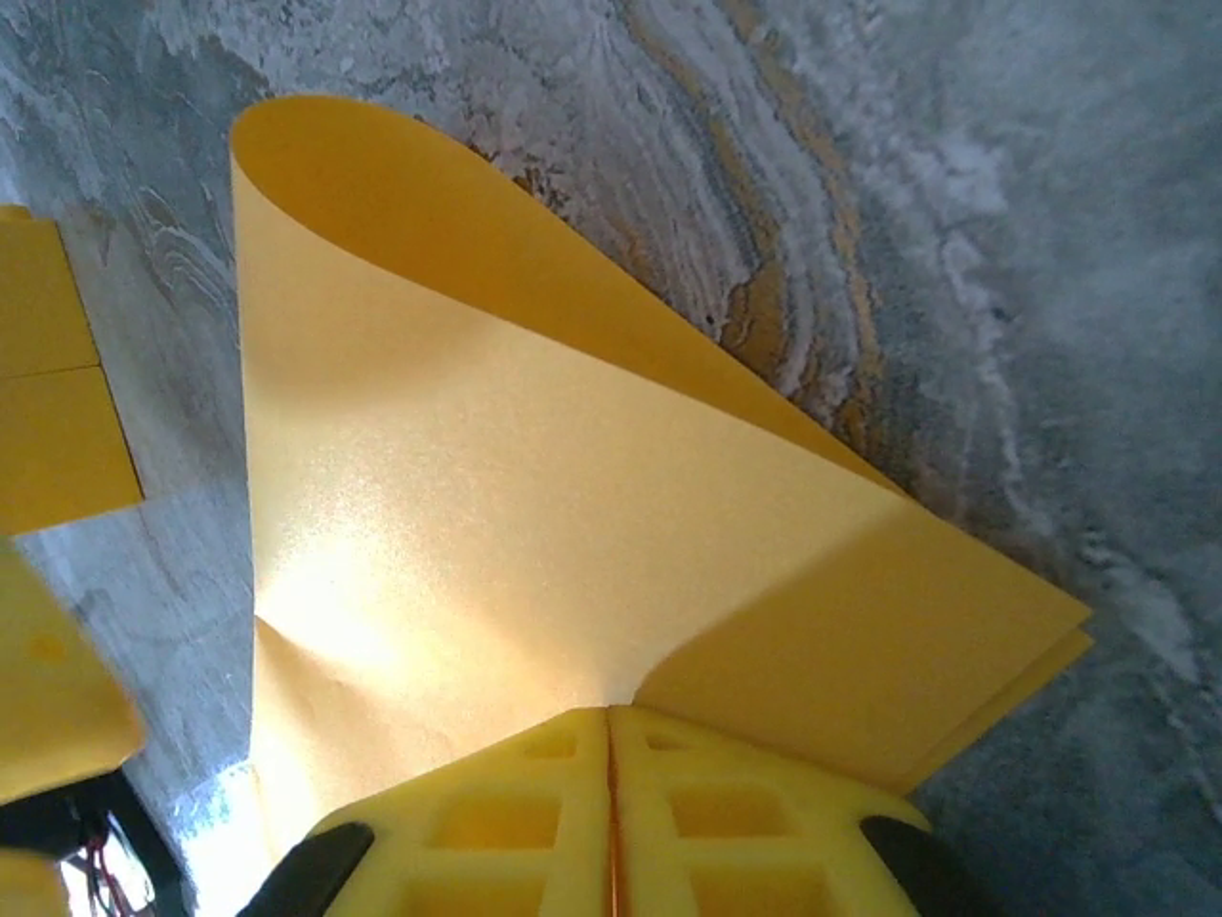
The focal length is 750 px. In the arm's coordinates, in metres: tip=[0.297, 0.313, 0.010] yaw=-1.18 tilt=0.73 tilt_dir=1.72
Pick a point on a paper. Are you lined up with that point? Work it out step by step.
Paper: at (531, 505)
Where the gripper would land if lowered vertically: (622, 741)
Gap right in the image ≈ -0.008 m
Gap up in the image ≈ 0.031 m
Image right, in the arm's axes = (cos(yaw), sin(yaw)) = (cos(-1.18), sin(-1.18)) = (0.381, -0.925)
Image up, in the arm's axes = (-sin(yaw), cos(yaw)) = (0.925, 0.381)
Move = gap right * image right + gap up * image up = -0.008 * (0.381, -0.925) + 0.031 * (0.925, 0.381) = (0.026, 0.019) m
Target = tip + move = (0.297, 0.313) + (0.026, 0.019) = (0.323, 0.332) m
Distance to move = sqrt(0.026^2 + 0.019^2) = 0.032 m
Lined up (within 0.02 m)? 0.032 >= 0.02, so no
